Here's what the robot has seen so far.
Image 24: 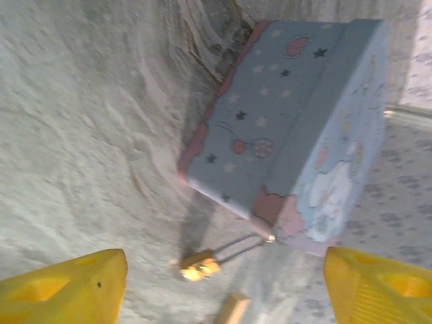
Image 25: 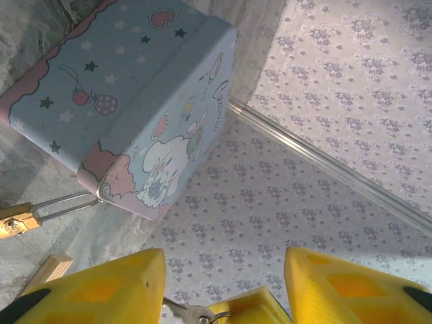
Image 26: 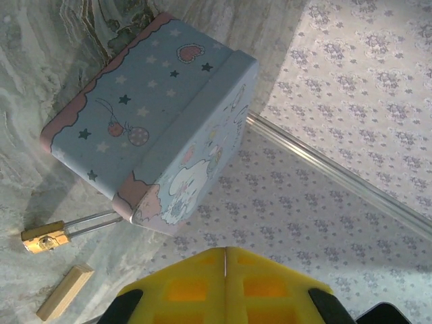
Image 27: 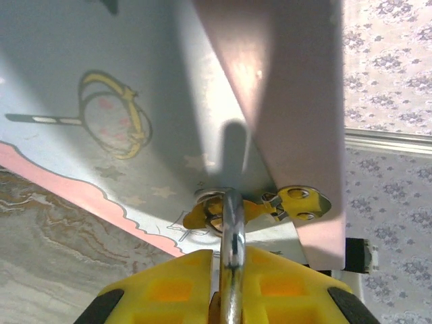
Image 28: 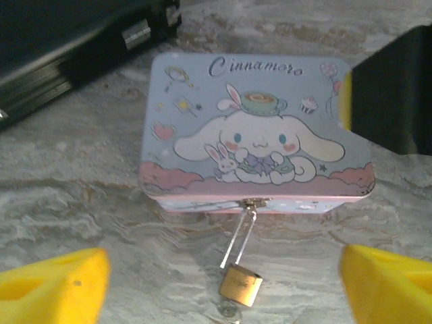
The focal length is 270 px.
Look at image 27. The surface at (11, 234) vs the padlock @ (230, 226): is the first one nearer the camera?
nope
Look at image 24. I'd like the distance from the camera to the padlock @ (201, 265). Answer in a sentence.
In camera coordinates, the padlock @ (201, 265) has a depth of 19.8 centimeters.
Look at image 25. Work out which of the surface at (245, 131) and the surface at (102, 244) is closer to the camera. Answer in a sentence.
Between the surface at (245, 131) and the surface at (102, 244), the one more in the foreground is the surface at (102, 244).
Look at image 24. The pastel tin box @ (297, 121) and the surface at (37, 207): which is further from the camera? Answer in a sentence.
Between the pastel tin box @ (297, 121) and the surface at (37, 207), the greater distance from the camera belongs to the pastel tin box @ (297, 121).
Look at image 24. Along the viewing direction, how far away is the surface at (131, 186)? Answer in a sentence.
From where the picture was taken, the surface at (131, 186) is about 14.6 centimeters away.
